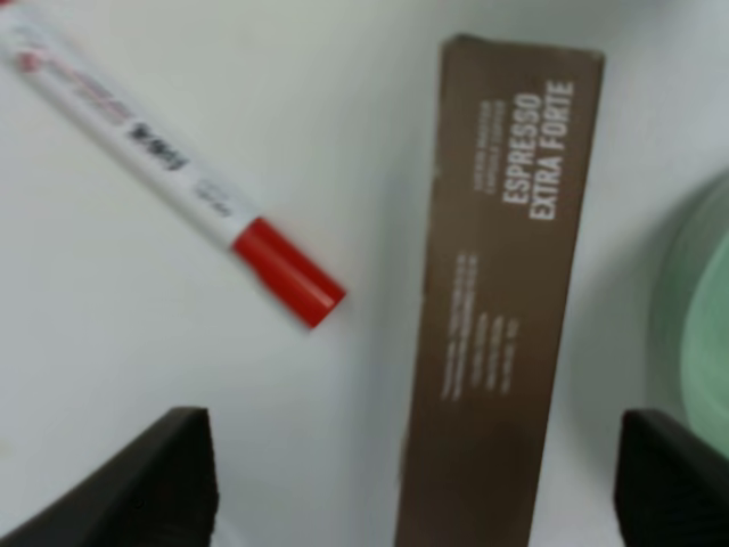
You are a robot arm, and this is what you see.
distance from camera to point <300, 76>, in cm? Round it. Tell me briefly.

The camera is separated from point <300, 76> by 21 centimeters.

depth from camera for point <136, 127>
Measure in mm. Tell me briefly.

Point <136, 127> lies at roughly 205 millimeters from the camera.

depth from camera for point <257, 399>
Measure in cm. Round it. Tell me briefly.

The z-distance from the camera to point <257, 399> is 23 centimeters.

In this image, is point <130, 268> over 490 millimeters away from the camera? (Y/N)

N

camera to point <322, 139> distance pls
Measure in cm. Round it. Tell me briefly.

Point <322, 139> has a depth from the camera of 21 centimeters.

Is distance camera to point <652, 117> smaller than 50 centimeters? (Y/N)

Y

